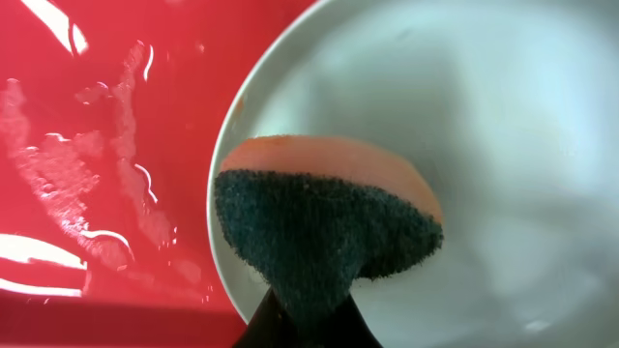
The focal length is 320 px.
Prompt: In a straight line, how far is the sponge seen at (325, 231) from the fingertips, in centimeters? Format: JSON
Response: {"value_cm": 3.4}

